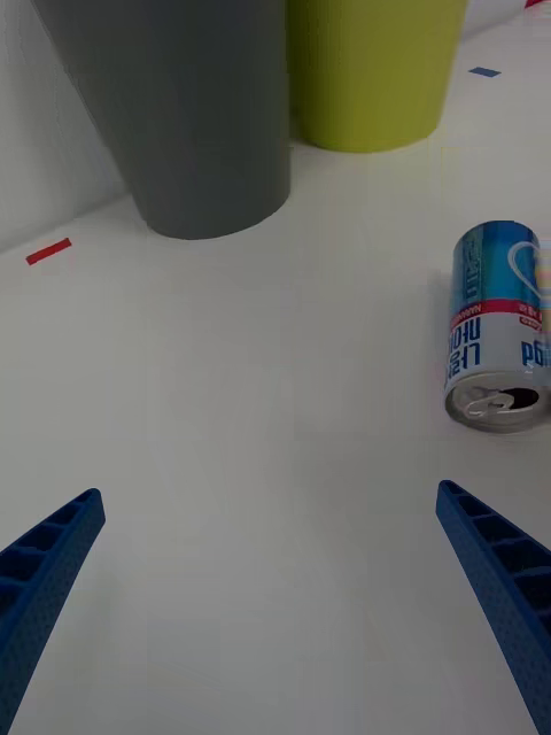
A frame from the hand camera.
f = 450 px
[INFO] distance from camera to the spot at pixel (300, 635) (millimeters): 188
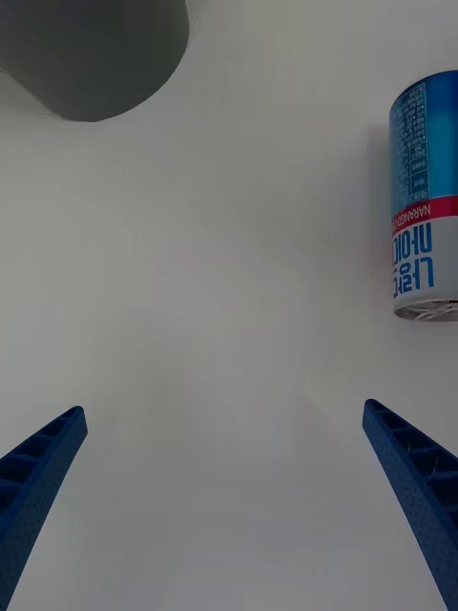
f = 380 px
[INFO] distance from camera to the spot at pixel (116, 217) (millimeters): 289
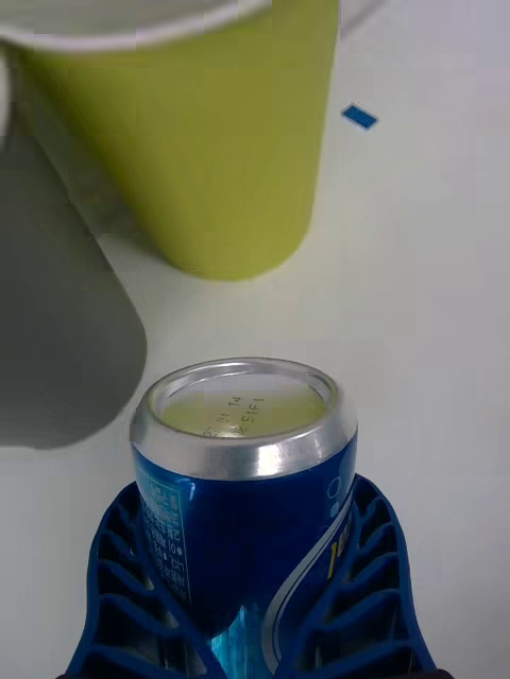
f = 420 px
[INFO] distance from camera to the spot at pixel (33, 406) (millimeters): 252
